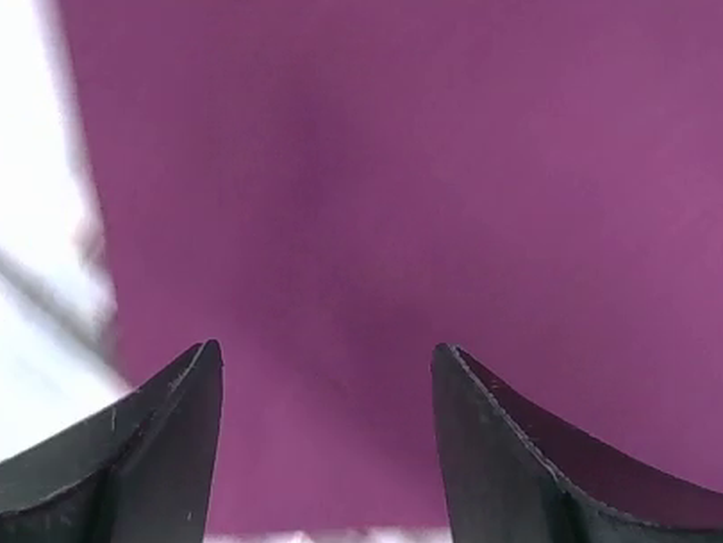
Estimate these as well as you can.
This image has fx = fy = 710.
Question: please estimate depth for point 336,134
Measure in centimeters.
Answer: The camera is 18.7 cm from point 336,134.

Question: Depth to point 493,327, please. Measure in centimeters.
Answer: The depth is 19.9 cm.

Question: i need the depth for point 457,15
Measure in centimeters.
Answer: Around 17.6 cm.

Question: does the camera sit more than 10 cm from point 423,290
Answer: Yes.

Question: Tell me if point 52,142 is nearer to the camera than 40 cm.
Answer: Yes.

